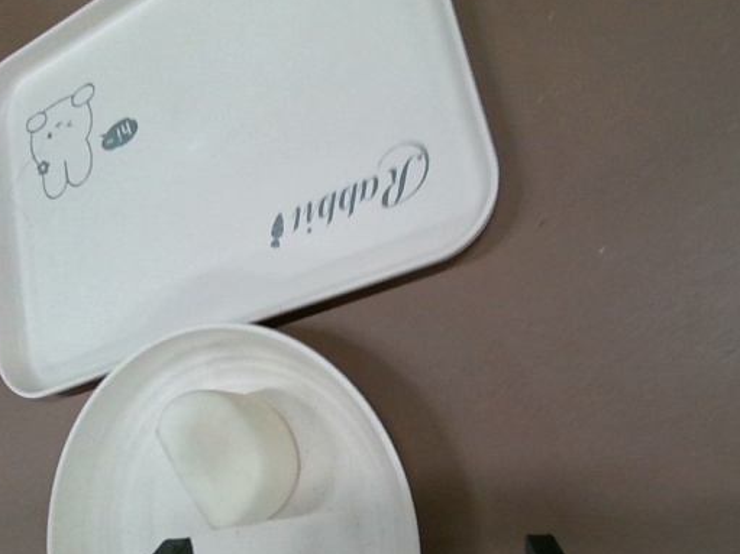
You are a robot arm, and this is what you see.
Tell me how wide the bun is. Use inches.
1.9 inches
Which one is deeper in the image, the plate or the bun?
The plate
